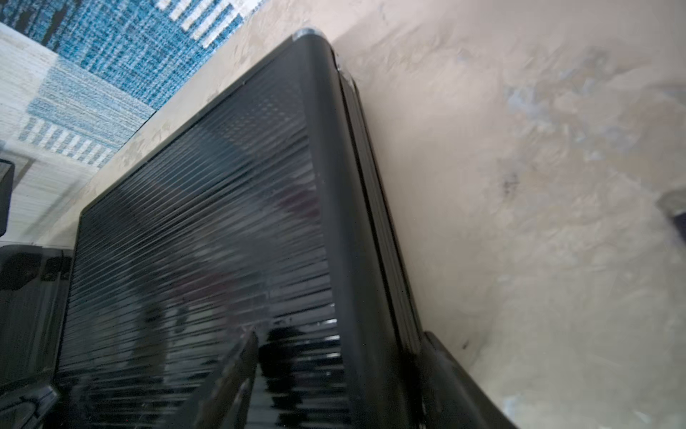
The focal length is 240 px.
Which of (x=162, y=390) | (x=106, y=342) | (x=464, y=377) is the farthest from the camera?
(x=106, y=342)

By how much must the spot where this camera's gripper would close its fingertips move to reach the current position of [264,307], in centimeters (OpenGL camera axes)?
(-3.4, 1.1, -1.3)

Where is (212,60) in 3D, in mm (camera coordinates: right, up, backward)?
(-166, 188, -316)

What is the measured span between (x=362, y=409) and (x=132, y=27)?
439 mm

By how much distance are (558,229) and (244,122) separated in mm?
175

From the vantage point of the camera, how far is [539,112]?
125mm

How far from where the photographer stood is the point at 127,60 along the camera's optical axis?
0.326 metres

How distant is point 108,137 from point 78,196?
164 mm

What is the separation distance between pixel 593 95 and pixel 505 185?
54 mm

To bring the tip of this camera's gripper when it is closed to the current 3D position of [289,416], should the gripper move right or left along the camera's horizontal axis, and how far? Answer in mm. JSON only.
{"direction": "left", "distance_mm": 19}

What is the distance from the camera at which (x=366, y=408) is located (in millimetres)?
76

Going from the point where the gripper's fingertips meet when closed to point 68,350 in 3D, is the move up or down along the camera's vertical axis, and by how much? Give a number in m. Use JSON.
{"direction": "down", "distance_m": 0.062}

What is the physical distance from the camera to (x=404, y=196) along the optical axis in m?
0.151

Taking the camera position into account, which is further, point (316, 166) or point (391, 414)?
point (316, 166)

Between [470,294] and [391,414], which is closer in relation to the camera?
[391,414]

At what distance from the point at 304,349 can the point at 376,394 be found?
0.100ft

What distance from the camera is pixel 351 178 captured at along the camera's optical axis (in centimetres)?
10.5

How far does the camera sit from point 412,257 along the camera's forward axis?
0.142 m

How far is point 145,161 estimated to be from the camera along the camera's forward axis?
206 millimetres

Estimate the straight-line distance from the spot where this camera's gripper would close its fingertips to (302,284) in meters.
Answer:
0.028

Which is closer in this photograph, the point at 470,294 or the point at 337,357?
the point at 337,357

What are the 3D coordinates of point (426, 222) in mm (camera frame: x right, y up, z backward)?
(51, -5, -142)

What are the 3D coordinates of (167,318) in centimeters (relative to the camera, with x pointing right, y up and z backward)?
(-10.4, -5.9, -14.5)

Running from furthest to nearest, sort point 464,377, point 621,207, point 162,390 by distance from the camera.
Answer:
1. point 162,390
2. point 621,207
3. point 464,377

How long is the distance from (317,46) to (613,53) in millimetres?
146

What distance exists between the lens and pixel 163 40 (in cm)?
31.5

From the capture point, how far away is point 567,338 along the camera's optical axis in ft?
0.346
